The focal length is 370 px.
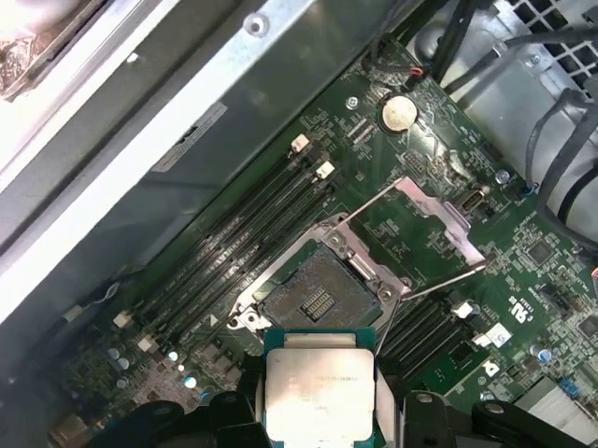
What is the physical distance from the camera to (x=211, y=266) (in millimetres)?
233

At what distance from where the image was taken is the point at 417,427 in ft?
0.313

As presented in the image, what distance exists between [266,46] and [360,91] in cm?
16.0

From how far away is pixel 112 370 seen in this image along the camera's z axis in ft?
0.799

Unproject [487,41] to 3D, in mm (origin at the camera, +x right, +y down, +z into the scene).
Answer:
(121, -120, 233)

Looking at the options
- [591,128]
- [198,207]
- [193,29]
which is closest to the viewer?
[193,29]

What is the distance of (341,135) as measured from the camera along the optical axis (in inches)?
8.85

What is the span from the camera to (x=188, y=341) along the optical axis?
0.240 m

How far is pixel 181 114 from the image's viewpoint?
76 millimetres

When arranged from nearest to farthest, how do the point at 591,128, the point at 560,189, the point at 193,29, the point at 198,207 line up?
1. the point at 193,29
2. the point at 591,128
3. the point at 198,207
4. the point at 560,189

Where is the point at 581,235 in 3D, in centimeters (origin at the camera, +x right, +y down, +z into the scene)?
(17.2, 0.4, 22.1)

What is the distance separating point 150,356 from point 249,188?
11.8 centimetres

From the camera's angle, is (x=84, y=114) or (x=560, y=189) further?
(x=560, y=189)

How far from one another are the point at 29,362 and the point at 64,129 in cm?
17.0

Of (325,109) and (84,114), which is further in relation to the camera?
(325,109)

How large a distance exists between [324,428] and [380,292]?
97 millimetres

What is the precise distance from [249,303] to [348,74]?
153 mm

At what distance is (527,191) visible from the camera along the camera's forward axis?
0.207m

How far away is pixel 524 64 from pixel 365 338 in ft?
0.670

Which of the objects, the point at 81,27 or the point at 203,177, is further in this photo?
the point at 81,27

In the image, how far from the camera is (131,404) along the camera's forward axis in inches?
9.73

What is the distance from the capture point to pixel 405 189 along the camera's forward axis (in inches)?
8.97

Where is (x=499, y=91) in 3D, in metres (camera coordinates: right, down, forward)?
(0.129, -0.089, 0.235)
